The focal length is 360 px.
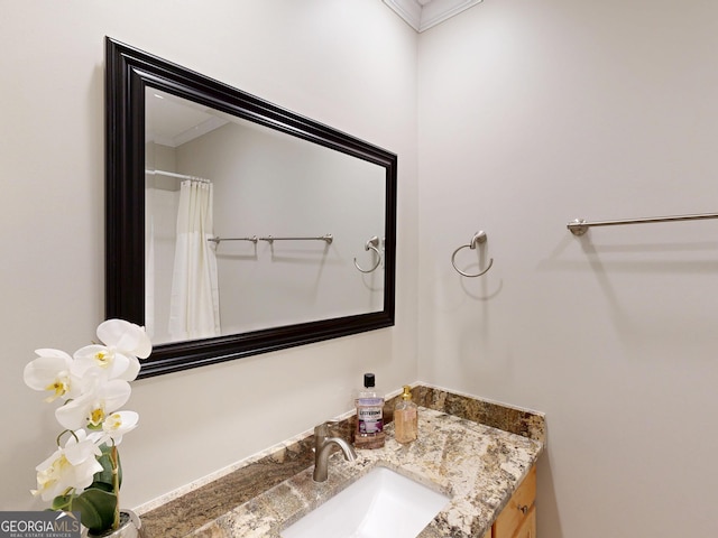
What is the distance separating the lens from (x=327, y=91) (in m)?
1.15

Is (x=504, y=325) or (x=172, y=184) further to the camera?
(x=504, y=325)

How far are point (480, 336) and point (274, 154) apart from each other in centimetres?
99

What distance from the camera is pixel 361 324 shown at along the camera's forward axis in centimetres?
127

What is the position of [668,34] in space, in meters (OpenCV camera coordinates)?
(0.89, -0.68, 1.04)

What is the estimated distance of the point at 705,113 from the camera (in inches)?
38.7

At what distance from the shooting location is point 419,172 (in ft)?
5.09

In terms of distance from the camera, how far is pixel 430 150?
1521 mm

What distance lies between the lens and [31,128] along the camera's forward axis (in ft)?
2.09

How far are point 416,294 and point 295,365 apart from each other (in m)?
0.68

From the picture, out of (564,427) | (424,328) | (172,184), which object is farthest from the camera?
(424,328)

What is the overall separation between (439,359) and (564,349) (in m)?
0.48

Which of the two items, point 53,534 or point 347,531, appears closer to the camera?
point 53,534

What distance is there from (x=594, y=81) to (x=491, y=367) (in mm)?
1022

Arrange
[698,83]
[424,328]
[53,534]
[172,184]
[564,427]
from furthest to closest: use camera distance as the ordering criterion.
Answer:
[424,328], [564,427], [698,83], [172,184], [53,534]

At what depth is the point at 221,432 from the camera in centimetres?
89

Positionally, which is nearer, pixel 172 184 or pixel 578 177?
pixel 172 184

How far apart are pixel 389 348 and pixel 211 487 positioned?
0.76m

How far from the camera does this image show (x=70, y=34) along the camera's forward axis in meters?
0.67

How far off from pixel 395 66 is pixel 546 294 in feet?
3.40

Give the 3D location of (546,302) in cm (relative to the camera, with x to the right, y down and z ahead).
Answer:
(64, 11, 123)

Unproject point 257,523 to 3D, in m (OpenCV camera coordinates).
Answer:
(-0.24, 0.60, 0.85)

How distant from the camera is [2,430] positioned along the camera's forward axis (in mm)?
611
